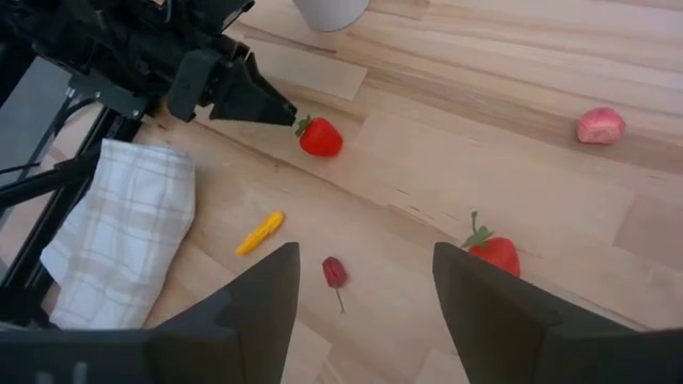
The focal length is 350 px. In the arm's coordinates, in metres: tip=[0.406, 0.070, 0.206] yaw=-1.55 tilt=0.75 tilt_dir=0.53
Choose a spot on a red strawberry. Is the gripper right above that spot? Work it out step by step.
Red strawberry: at (321, 140)
Spot straight below the gripper: (453, 276)
Error right in the picture ≈ -0.115 m
Error up in the picture ≈ 0.137 m
Picture right, in the arm's axes = (cos(yaw), sin(yaw)) = (cos(-1.55), sin(-1.55)) = (0.021, -1.000)
Picture up, in the arm's axes = (-sin(yaw), cos(yaw)) = (1.000, 0.021)
Move = error right × picture right + error up × picture up = -0.115 × (0.021, -1.000) + 0.137 × (1.000, 0.021) = (0.135, 0.118) m
New position = tip + move = (0.406, 0.070) + (0.135, 0.118) = (0.541, 0.188) m
Distance to move = √(0.135² + 0.118²) = 0.179 m
Lined up (within 0.02 m)? 0.179 ≥ 0.02, so no
